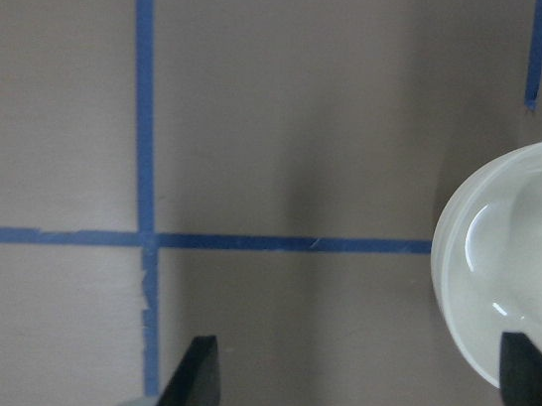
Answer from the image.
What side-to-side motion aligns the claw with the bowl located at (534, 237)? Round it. 13 centimeters to the right
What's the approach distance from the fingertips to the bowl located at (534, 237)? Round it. About 16 centimeters
